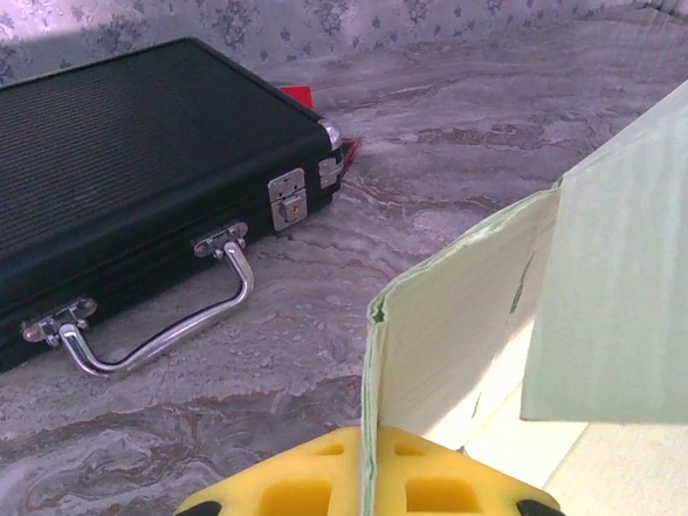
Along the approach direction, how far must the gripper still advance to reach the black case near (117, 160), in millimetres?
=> About 202 mm
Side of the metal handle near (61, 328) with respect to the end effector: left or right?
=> Left
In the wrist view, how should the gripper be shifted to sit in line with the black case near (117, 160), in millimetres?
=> Left 146 mm, up 20 mm
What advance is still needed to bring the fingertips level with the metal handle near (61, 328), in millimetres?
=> About 127 mm
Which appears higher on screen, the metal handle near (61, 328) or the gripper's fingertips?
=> The metal handle near (61, 328)
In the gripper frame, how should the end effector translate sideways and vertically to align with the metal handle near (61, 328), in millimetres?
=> Left 153 mm, down 49 mm
